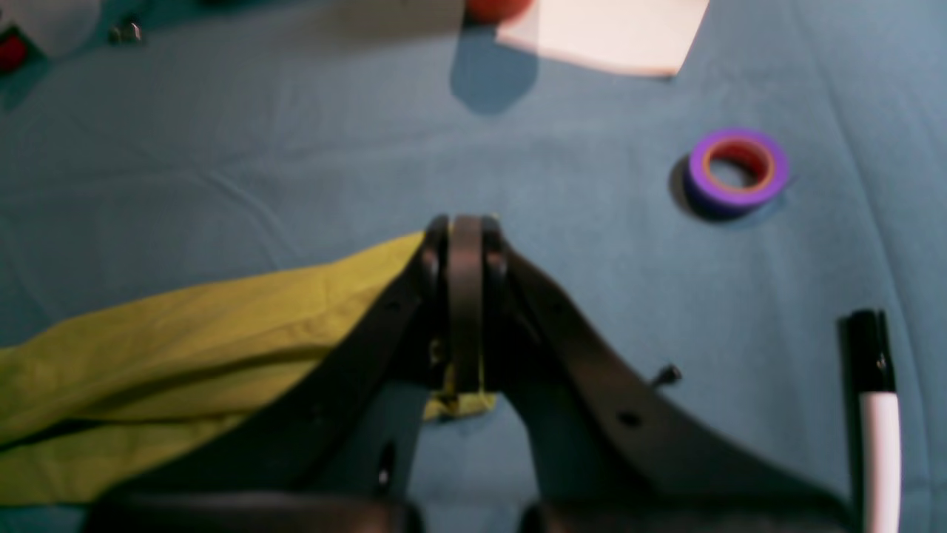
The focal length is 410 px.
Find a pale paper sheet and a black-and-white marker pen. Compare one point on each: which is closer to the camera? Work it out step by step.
Pale paper sheet: pixel (607, 34), depth ≈ 29.2 cm
Black-and-white marker pen: pixel (874, 415), depth ≈ 19.2 cm
Comparison: 19.2 < 29.2
Closer to the camera: black-and-white marker pen
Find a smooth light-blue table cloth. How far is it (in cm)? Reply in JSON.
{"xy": [297, 149], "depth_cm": 29.9}
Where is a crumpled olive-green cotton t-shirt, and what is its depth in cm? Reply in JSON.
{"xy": [185, 348], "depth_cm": 23.8}
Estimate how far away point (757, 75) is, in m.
0.265
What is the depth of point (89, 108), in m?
0.350
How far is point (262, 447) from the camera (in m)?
0.052
